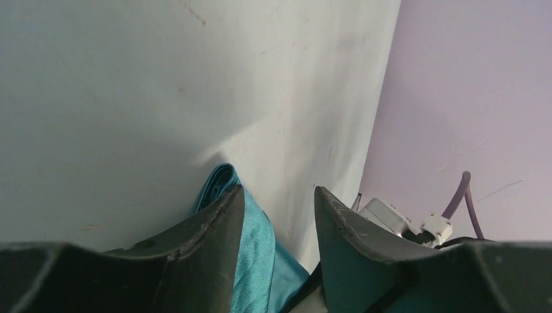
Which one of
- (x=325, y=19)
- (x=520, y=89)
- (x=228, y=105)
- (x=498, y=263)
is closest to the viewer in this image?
(x=498, y=263)

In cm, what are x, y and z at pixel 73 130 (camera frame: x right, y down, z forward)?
(-5.4, -0.7, 7.3)

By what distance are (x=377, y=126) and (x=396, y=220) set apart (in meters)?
0.466

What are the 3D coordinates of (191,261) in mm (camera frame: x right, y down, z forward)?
(-22, 26, 70)

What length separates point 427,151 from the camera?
2.078 feet

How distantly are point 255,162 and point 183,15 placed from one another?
3.65 inches

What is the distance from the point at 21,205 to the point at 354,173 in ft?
1.786

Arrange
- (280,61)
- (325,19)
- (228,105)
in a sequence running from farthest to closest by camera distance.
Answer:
(325,19)
(280,61)
(228,105)

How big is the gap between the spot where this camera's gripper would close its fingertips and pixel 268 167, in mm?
41

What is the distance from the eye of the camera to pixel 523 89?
502mm

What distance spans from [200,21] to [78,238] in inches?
3.21

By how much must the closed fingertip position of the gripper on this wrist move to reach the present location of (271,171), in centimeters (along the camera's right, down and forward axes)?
(-0.2, -0.8, 4.6)

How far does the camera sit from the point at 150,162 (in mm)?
99

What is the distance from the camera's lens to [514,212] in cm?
59.7

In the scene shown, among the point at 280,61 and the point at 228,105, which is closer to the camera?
the point at 228,105

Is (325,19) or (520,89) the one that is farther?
(520,89)

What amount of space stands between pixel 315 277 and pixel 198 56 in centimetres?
25.3

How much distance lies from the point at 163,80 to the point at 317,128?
18.6 cm

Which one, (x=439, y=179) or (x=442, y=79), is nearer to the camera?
(x=442, y=79)

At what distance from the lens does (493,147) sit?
56.4 centimetres

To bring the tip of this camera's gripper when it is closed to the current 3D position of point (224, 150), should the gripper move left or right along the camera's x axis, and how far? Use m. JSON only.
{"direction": "left", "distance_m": 0.024}

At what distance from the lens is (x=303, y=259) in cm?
36.4

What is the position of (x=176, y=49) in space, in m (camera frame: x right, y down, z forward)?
(-0.035, -0.037, 0.095)

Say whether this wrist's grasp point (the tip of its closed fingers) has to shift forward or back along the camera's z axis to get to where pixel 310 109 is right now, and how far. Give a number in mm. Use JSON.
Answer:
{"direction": "forward", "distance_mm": 81}

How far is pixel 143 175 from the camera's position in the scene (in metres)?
0.098

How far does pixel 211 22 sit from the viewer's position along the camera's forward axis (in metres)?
0.106

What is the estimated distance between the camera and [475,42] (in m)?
0.505
